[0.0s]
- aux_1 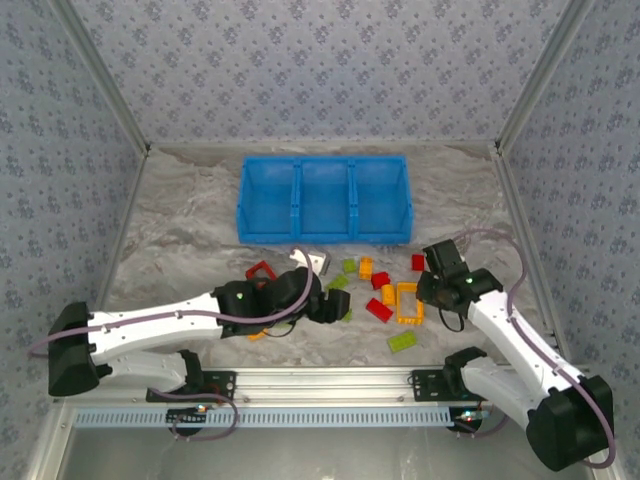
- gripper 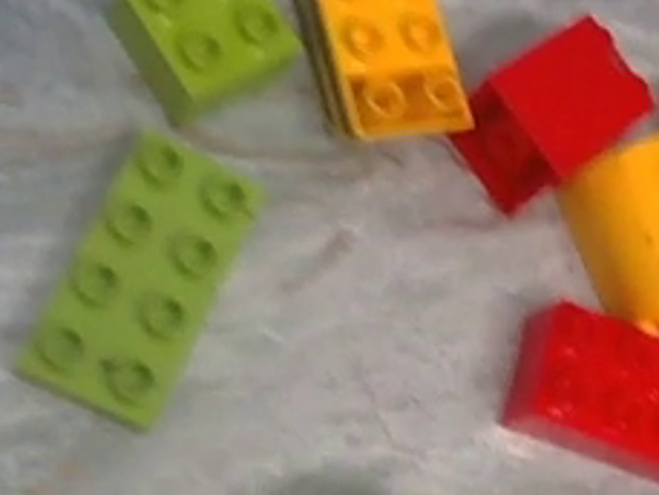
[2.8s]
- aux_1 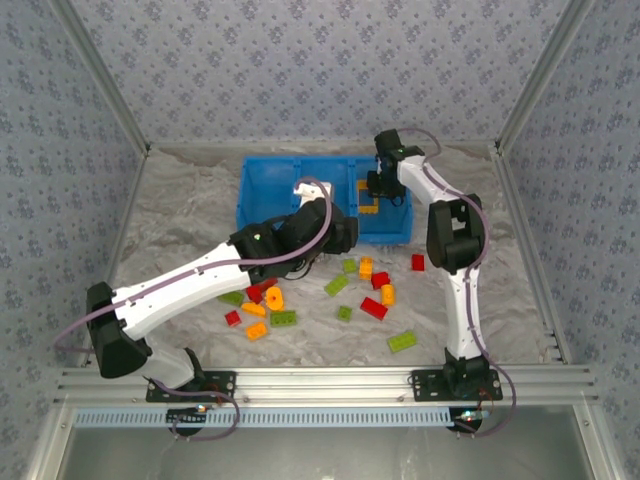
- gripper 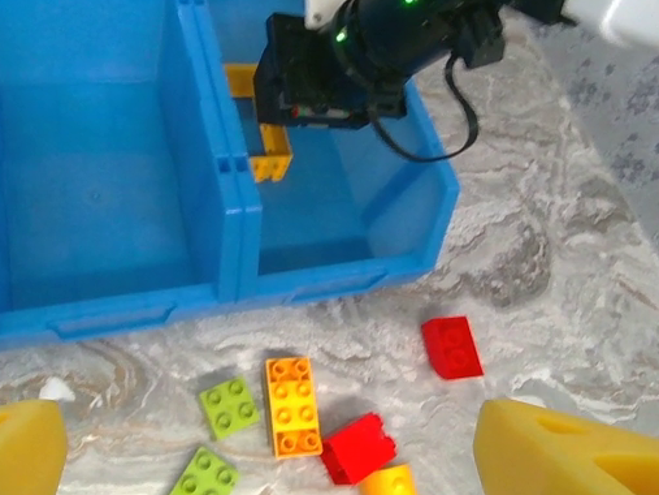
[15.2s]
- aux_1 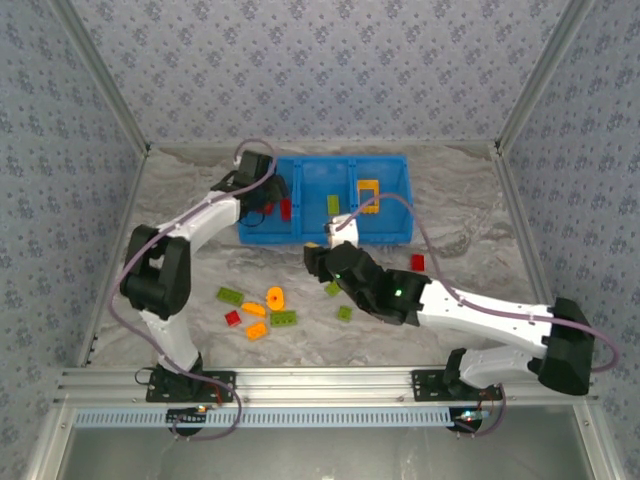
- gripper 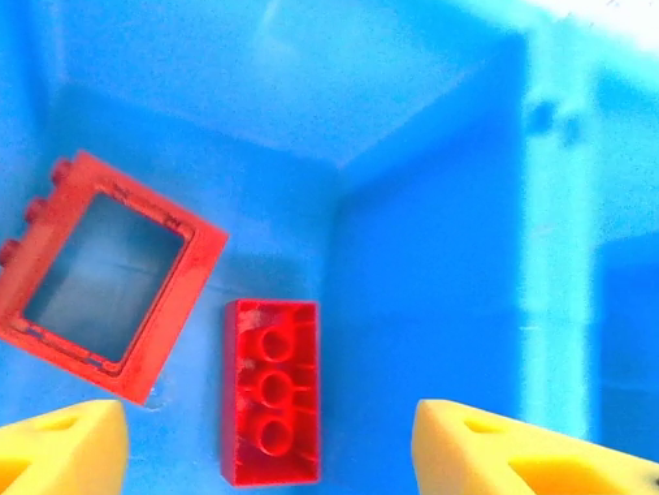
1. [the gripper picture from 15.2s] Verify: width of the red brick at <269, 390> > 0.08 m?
No.
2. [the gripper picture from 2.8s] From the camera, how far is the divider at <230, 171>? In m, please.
Roughly 0.298 m.
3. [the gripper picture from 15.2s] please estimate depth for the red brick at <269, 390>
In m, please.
Roughly 0.188 m.
